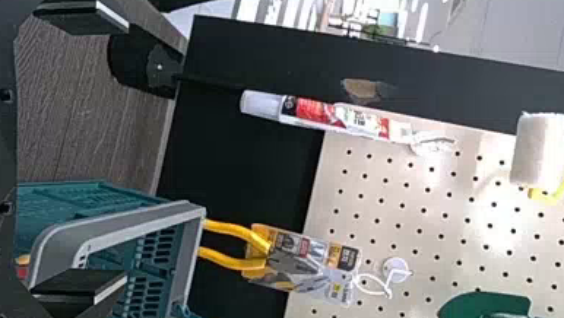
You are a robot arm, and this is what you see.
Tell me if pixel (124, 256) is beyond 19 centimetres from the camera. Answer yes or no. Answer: yes
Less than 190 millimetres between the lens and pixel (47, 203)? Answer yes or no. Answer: no
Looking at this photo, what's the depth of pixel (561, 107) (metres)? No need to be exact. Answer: around 0.45 metres
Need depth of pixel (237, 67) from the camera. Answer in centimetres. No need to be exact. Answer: around 54 centimetres
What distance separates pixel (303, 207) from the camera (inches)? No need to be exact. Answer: around 19 inches
